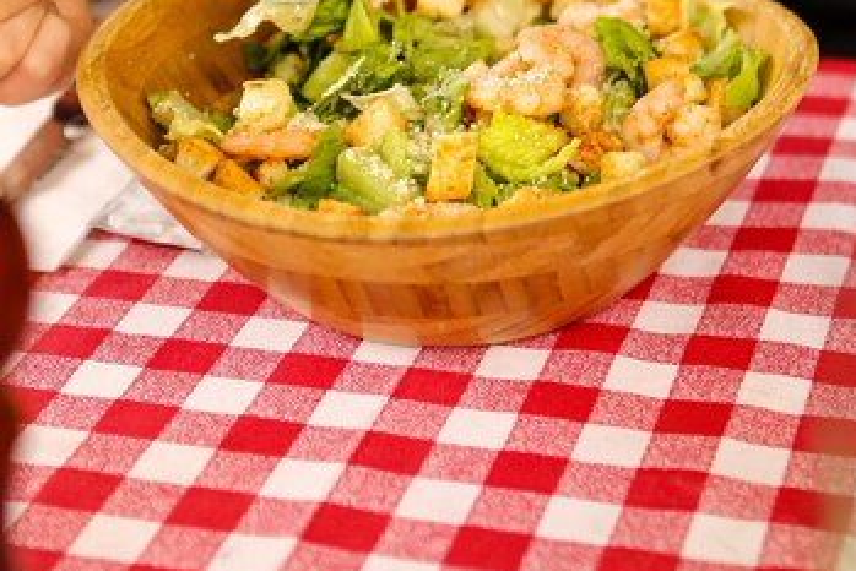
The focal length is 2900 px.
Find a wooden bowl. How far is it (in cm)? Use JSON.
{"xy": [447, 248], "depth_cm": 88.8}
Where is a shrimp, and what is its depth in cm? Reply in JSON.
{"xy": [516, 86], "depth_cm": 96.2}
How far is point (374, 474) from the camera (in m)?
0.906
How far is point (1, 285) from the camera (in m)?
0.759
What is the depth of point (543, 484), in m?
0.899
